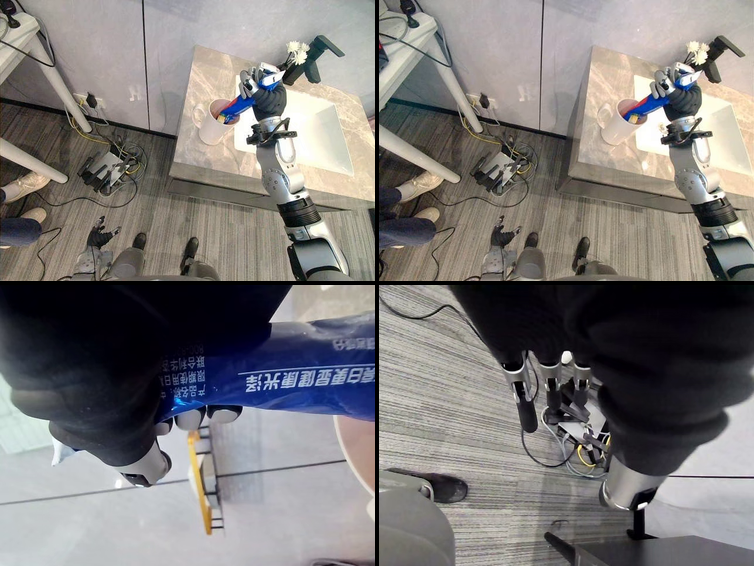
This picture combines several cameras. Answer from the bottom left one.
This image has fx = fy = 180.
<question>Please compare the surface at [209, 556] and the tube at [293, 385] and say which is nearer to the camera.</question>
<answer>the tube at [293, 385]</answer>
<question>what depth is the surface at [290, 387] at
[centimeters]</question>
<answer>8.8 cm</answer>
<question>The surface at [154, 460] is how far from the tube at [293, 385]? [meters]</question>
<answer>0.080 m</answer>
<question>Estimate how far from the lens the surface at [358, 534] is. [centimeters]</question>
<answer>53.0 cm</answer>
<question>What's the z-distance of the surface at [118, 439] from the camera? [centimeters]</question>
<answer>6.8 cm</answer>
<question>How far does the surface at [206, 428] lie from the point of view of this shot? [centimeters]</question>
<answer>46.7 cm</answer>
